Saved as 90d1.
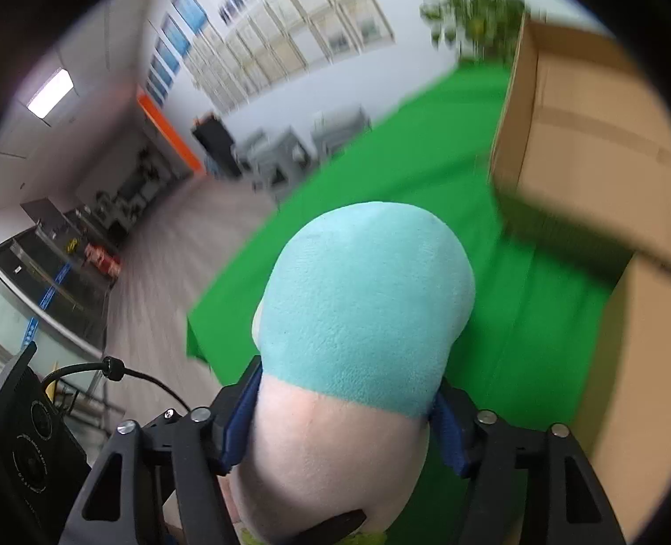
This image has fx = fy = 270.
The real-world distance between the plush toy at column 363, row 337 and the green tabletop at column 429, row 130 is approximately 47 centimetres.
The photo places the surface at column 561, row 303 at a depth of 16 centimetres.
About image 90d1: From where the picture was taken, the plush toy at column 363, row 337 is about 8 centimetres away.
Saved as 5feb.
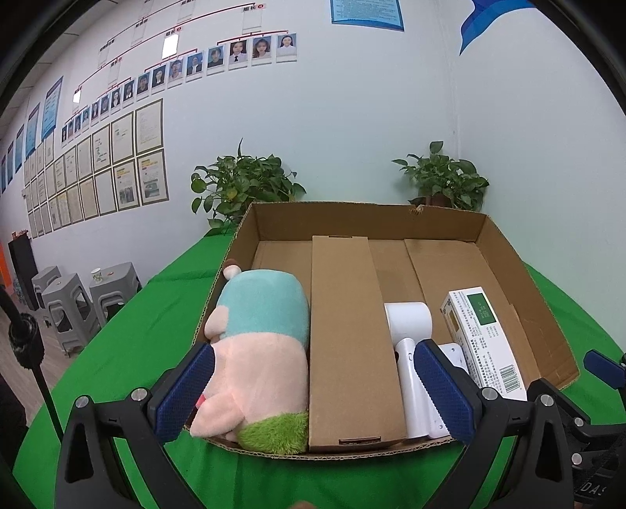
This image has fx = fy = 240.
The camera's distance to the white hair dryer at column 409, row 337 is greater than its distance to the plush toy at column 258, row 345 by 5 centimetres.
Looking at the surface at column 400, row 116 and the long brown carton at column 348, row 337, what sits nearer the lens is the long brown carton at column 348, row 337.
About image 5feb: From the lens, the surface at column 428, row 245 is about 41 centimetres away.
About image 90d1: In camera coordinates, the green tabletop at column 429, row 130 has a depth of 42 centimetres.
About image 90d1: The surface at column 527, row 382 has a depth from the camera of 15 centimetres.
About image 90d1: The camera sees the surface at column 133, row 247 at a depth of 484 centimetres.
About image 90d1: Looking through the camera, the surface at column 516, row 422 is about 14 centimetres away.
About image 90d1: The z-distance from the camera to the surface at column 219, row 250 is 228 centimetres.
